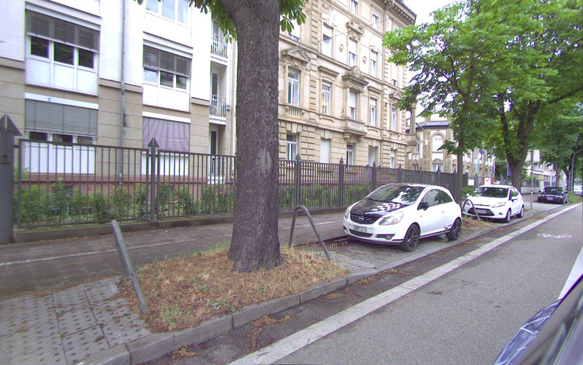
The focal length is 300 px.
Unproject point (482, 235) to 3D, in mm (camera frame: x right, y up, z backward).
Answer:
(5791, -1619, -8967)

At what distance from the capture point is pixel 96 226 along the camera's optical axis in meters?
6.67

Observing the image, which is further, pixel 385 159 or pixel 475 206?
pixel 385 159

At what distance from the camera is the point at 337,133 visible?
21.7m

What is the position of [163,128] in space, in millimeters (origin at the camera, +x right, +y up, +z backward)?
(-5574, 2161, -13497)

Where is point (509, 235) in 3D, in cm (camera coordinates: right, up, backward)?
(652, -160, -887)

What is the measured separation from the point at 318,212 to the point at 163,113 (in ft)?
26.4

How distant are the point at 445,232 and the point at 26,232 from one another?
31.9ft

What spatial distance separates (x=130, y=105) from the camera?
12.5m

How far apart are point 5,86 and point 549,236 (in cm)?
1762

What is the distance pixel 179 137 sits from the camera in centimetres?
1399

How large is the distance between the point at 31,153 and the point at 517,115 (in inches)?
964

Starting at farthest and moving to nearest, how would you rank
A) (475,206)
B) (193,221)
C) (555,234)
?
(475,206) → (555,234) → (193,221)

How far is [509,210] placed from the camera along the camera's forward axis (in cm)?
1199

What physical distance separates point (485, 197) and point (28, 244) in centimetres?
1486

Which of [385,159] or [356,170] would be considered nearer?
[356,170]

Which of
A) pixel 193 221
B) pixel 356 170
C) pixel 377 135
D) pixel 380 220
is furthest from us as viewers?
pixel 377 135

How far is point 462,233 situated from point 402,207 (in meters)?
3.62

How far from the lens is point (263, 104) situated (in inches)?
165

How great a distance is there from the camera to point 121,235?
6707 mm

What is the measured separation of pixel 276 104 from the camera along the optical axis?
438 centimetres

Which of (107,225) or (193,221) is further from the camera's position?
(193,221)

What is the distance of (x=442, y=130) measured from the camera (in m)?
36.6
